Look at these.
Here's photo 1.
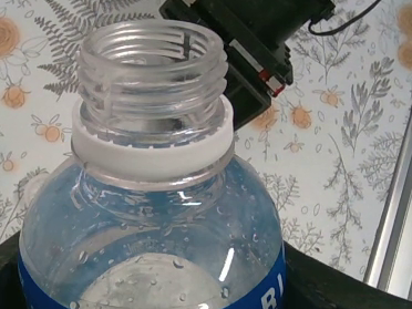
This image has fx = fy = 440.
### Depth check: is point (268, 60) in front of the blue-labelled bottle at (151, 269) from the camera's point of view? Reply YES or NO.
NO

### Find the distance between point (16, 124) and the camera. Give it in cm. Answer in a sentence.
It's roughly 33.4 cm from the lens.

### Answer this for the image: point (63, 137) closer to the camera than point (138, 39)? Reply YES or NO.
NO

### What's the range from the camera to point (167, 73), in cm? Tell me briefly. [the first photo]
Around 8.8 cm.

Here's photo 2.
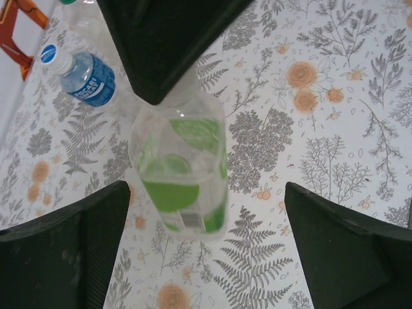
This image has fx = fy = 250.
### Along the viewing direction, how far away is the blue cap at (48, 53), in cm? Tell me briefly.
Around 29.7 cm.

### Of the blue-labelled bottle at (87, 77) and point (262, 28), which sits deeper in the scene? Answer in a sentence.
I'd go with point (262, 28).

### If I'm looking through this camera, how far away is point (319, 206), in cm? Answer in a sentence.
It's roughly 10.7 cm from the lens.

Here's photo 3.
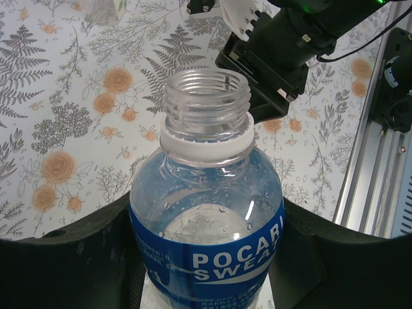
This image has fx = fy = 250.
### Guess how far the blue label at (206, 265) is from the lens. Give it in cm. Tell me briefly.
Maybe 9.4 cm.

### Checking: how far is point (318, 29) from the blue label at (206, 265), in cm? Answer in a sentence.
I get 21.8 cm.

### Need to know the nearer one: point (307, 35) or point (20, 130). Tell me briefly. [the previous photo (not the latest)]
Going with point (307, 35).

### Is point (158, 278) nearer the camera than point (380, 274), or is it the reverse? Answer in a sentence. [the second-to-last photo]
Point (380, 274) is the nearer one.

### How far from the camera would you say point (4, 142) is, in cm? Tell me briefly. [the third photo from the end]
32.8 cm.

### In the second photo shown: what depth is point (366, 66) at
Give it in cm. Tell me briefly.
Somewhere near 33.5 cm.

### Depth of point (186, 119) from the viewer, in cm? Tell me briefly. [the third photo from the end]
9.3 cm.

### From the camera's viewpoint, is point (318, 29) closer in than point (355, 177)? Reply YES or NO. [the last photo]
YES

